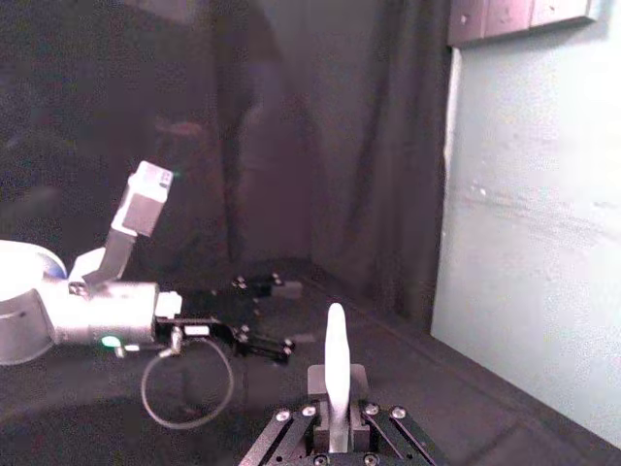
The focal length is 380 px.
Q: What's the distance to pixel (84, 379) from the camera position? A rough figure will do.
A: 46 centimetres
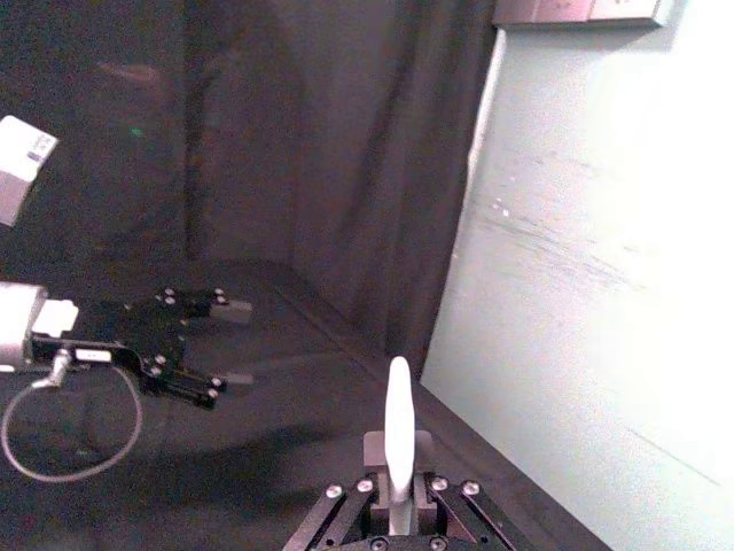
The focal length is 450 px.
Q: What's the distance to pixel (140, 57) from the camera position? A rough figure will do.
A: 64 centimetres
